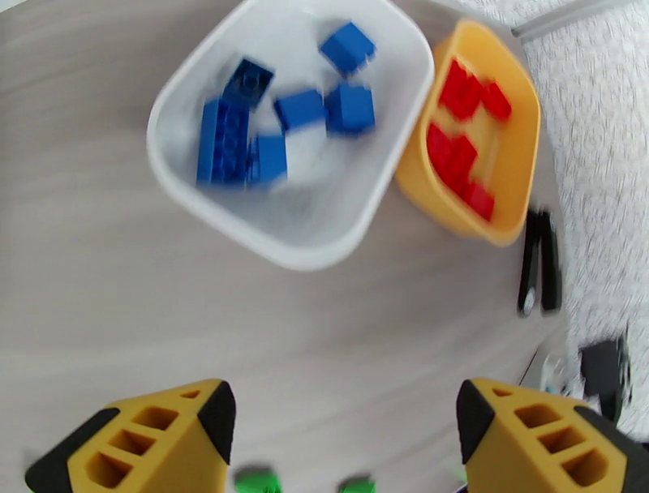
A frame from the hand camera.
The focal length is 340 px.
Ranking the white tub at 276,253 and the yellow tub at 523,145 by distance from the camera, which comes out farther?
The yellow tub.
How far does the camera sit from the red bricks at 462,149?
33.5 cm.
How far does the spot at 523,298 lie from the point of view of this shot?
41.6 cm.
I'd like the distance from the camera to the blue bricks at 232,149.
23.2 cm.
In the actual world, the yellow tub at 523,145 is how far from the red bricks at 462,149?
10.4 cm.
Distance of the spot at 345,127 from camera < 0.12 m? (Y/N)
N.
